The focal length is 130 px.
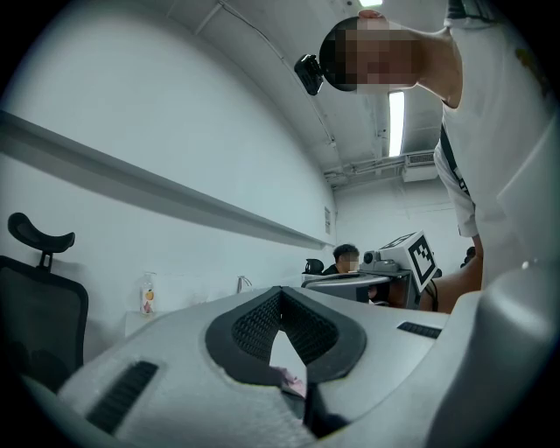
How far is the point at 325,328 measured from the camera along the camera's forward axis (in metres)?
0.06

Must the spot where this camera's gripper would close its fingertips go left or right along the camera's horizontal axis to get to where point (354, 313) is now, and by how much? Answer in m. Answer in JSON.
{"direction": "right", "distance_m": 0.035}

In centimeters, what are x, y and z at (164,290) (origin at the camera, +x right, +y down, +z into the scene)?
(-67.7, 40.9, 58.2)

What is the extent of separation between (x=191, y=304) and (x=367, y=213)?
349.8 cm

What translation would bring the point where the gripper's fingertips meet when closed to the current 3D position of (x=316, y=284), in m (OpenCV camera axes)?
(0.035, 0.020, 0.032)

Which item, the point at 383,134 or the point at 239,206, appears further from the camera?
the point at 383,134

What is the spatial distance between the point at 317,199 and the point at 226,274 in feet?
6.21

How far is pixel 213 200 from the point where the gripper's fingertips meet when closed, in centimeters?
85.5

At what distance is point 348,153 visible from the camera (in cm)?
242.3

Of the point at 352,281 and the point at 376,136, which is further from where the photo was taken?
the point at 376,136

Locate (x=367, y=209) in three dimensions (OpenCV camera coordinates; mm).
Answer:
(2105, -296, 2837)

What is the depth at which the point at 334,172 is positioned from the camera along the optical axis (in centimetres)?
280.7

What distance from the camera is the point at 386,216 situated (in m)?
2.54

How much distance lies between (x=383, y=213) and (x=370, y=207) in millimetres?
332

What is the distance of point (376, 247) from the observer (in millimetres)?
2538

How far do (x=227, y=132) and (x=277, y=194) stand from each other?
28.86 inches

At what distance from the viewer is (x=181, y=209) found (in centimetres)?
73.6

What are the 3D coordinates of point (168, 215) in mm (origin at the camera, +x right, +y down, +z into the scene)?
(-674, -37, 665)

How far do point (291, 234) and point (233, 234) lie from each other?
3.060 ft

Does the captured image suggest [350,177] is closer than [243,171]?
No

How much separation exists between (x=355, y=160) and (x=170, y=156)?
3.22 meters

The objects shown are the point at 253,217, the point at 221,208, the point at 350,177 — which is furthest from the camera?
the point at 350,177

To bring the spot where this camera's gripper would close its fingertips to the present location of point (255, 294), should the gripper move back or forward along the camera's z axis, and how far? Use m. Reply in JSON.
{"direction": "back", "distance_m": 0.020}

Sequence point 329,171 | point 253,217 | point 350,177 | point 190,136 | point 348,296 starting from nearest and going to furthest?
point 348,296 → point 190,136 → point 253,217 → point 329,171 → point 350,177

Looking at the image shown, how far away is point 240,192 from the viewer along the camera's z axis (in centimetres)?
94.6

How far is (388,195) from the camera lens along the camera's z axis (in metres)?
2.59

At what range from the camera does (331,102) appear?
151.2cm
